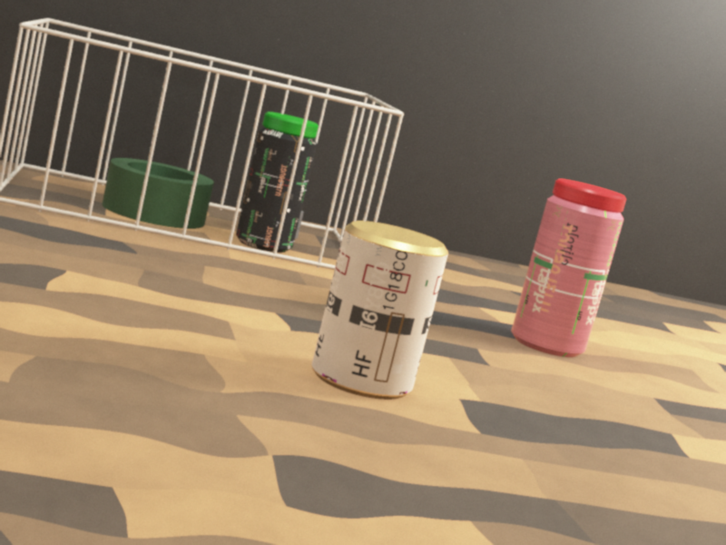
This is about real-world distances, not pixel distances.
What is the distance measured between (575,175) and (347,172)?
31.6cm

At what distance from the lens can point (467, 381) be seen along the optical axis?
88.3 cm

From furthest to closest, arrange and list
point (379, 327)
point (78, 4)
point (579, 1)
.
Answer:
point (579, 1), point (78, 4), point (379, 327)

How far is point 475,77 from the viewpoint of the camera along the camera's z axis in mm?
1422

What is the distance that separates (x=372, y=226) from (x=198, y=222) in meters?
0.455

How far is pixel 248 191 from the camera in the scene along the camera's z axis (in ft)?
3.873

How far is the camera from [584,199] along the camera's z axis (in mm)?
1007

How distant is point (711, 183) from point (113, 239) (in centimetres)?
84.2

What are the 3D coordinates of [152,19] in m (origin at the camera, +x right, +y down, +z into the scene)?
(-0.246, -0.294, 1.325)

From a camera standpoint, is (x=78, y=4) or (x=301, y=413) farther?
(x=78, y=4)

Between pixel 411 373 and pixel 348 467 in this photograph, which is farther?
pixel 411 373

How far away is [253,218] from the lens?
3.851 feet

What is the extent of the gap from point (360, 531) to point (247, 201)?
65.8 cm

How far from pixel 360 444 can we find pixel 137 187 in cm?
57.1

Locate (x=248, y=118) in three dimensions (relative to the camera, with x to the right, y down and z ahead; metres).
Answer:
(-0.139, -0.186, 1.376)

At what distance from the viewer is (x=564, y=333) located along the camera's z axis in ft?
3.371

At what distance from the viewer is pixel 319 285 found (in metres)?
1.086

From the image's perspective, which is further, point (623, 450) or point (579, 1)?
point (579, 1)

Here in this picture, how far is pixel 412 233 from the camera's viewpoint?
2.648ft

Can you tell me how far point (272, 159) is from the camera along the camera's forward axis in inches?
45.63

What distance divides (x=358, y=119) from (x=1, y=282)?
0.651m

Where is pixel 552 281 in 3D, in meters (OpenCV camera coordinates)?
(0.170, 0.008, 1.022)

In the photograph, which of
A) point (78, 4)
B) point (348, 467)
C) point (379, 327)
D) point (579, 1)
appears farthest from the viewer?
point (579, 1)
